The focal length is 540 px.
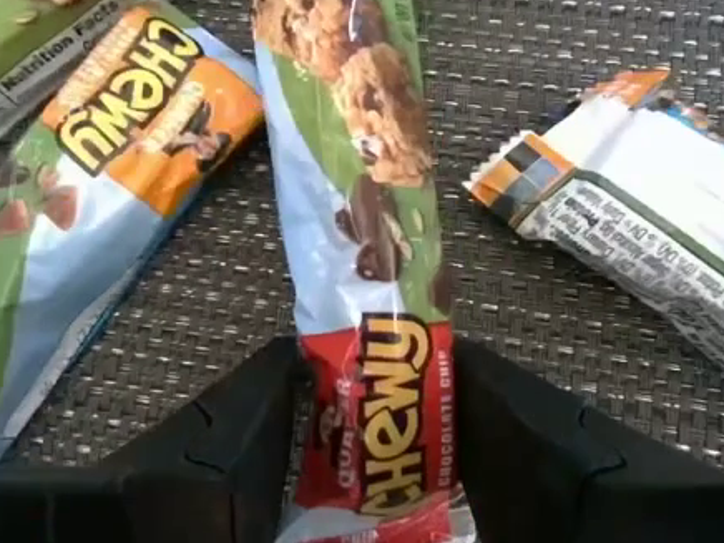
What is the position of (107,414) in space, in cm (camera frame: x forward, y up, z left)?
(11.4, -3.2, 5.7)

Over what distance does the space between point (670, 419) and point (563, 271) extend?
3.7 cm

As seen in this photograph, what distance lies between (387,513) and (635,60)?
11.5cm

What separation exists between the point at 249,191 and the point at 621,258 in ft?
0.269

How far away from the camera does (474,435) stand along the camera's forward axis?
88mm

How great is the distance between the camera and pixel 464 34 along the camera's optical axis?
0.132 meters

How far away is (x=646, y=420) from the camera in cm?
12.1

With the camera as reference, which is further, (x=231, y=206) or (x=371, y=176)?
(x=231, y=206)

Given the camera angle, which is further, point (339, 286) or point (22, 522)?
point (339, 286)

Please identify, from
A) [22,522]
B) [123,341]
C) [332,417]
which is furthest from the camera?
[123,341]

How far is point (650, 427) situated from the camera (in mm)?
121

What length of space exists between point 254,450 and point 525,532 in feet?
0.122

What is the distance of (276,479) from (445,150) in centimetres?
8.2

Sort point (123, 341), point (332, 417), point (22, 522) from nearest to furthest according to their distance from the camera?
point (22, 522), point (332, 417), point (123, 341)

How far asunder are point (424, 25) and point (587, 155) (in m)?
0.049

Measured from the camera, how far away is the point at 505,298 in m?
0.123

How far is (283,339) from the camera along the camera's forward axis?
10.0 centimetres

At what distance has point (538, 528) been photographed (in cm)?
7.0

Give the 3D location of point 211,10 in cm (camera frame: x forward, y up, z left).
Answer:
(13.0, 6.6, 3.8)

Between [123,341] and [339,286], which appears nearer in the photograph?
[339,286]

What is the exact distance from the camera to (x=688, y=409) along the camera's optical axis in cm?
12.2

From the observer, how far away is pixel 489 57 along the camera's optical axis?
131mm

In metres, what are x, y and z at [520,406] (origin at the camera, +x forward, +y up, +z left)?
(0.076, -0.018, -0.021)
